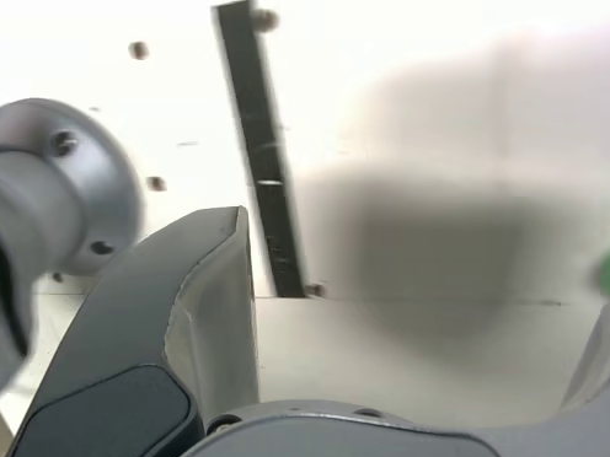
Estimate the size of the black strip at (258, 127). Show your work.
Real span ≈ 14.8 cm
Edge pixels: (233, 2), (292, 296)
Apparent span = √((292 − 233)² + (296 − 2)²) = 300 px
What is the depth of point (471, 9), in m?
0.18
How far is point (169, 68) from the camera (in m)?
0.22
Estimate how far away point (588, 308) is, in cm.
21.9
